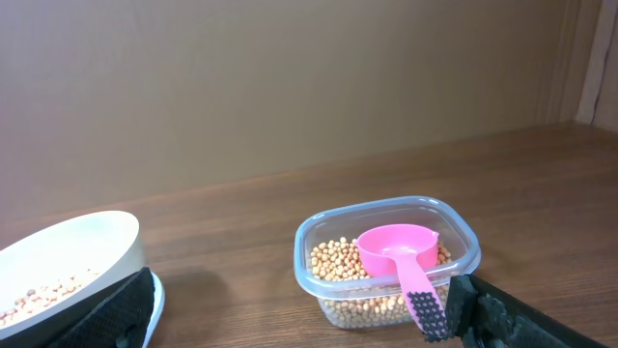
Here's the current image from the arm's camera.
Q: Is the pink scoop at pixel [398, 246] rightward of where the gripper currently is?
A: Yes
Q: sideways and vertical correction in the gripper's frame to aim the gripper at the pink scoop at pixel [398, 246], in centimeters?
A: 9.4 centimeters to the right / 13.0 centimeters down
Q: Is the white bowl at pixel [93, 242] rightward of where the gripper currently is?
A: No
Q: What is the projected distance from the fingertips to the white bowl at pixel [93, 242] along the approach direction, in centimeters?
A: 23.3 centimeters
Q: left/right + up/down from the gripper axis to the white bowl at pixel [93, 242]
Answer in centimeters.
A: 25.8 centimeters to the left / 16.0 centimeters down
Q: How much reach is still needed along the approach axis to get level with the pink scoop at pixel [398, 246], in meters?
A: 0.189 meters
